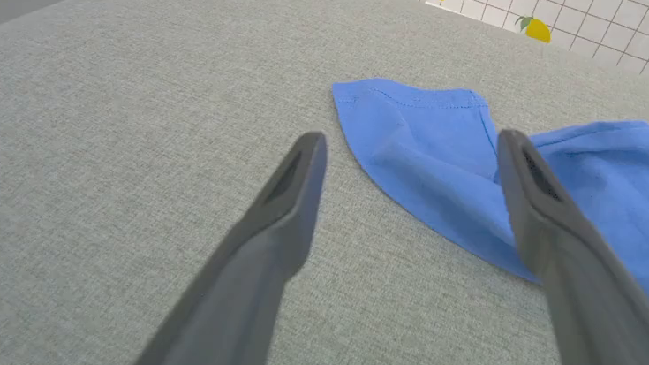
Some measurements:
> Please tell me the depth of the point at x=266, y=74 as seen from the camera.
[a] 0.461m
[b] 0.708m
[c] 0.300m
c
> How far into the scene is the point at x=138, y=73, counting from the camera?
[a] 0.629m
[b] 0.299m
b
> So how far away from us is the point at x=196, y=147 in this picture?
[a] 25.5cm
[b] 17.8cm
a
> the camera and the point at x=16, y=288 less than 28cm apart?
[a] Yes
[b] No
a
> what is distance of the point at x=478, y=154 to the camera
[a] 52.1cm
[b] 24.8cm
b
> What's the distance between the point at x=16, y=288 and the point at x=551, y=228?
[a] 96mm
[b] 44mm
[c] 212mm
c
